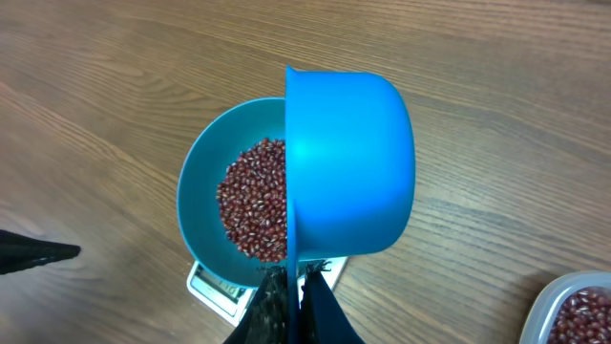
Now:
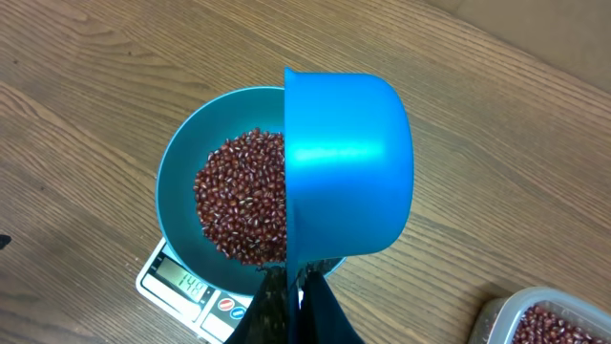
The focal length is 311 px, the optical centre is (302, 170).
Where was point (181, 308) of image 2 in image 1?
[223, 304]
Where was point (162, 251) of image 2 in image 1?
hidden
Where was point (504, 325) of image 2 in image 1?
[540, 316]
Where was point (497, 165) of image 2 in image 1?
[540, 135]
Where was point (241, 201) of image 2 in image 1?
[253, 204]
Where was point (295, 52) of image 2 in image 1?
[305, 61]
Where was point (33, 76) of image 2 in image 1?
[112, 127]
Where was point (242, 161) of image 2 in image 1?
[253, 169]
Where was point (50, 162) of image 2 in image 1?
[125, 191]
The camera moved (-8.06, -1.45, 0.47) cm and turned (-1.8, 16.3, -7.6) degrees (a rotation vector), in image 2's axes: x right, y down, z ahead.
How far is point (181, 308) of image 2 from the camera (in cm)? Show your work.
Match in image 1: (223, 304)
Lens distortion: small
Corrected for the turn = (223, 304) rotated by (1.8, -16.3, 7.6) degrees = (101, 290)
Parallax in x = 101 - 181 = -80 px
Pixels from centre = 101 - 302 = -201 px
Depth = (focal length * move right - pixels from centre * move ahead) / parallax = (311 * (-8.06) - (-201) * 0.47) / (-80) = (-2506.66 - (-94.47)) / (-80) = -2412.19 / (-80) = 30.2 cm
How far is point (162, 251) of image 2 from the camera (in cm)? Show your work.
Match in image 1: hidden, so can't triangulate
Estimated depth: about 30.4 cm
